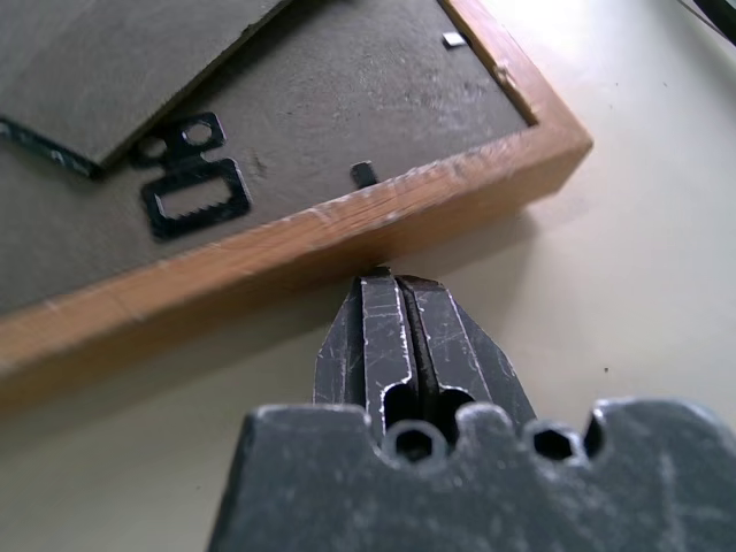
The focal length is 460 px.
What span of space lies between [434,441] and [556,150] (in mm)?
74

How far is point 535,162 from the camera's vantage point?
0.099 metres

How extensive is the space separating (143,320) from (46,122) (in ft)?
0.191

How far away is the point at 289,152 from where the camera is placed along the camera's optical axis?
0.101 meters

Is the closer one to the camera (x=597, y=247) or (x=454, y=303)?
(x=454, y=303)

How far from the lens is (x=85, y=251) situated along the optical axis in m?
0.090

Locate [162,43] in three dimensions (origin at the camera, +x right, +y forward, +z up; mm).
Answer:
(-51, 114, 59)

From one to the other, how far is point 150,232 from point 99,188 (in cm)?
1.7

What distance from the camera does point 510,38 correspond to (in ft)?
0.375

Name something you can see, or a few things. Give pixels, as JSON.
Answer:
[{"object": "small sawtooth hanger", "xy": [193, 193]}]

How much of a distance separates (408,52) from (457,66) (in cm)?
1.2

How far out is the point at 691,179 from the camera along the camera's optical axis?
13.1cm

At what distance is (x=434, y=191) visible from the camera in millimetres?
95

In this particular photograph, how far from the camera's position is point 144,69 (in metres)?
0.112

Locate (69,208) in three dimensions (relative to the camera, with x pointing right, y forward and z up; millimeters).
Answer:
(-61, 94, 14)

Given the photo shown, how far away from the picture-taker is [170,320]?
0.295ft
